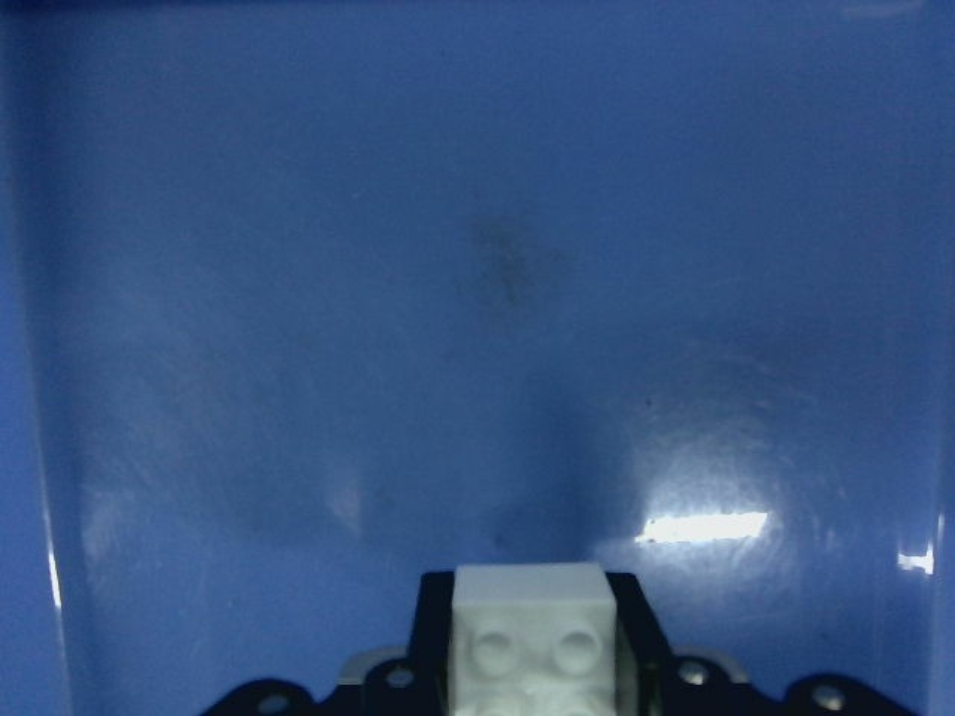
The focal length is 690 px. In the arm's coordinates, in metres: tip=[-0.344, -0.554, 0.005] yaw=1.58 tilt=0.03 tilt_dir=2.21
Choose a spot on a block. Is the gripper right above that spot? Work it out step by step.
Block: pixel (531, 625)
Where the gripper would land: (535, 608)
Error right in the picture ≈ -0.003 m
Error up in the picture ≈ 0.010 m (measured in the arm's xy plane; from this camera angle, the point appears below the landing spot)
Picture right, in the arm's axes = (cos(yaw), sin(yaw)) = (cos(1.58), sin(1.58)) = (-0.009, 1.000)
Picture up, in the arm's axes = (-sin(yaw), cos(yaw)) = (-1.000, -0.009)
Move = error right * picture right + error up * picture up = -0.003 * (-0.009, 1.000) + 0.010 * (-1.000, -0.009) = (-0.010, -0.003) m
Goal = tip + move = (-0.344, -0.554) + (-0.010, -0.003) = (-0.354, -0.557) m
Distance to move = sqrt((-0.010)^2 + (-0.003)^2) = 0.010 m
Lined up (within 0.02 m)? 0.010 < 0.02, so yes
